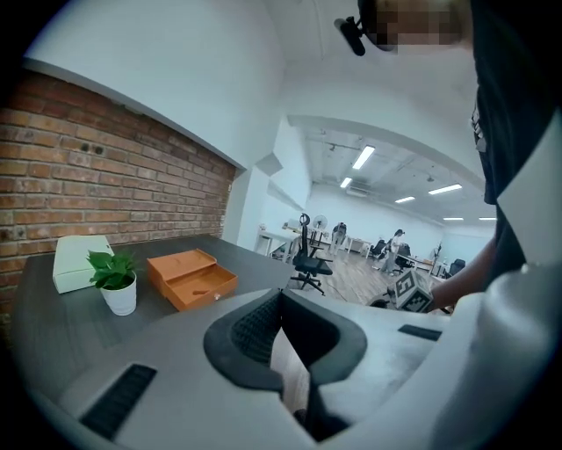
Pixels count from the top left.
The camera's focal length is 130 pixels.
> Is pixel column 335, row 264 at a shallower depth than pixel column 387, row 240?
yes
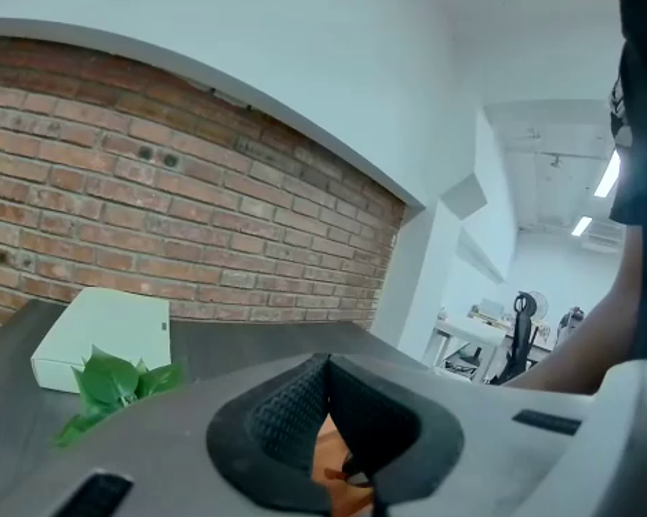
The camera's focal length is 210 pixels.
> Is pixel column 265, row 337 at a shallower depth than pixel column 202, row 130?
no
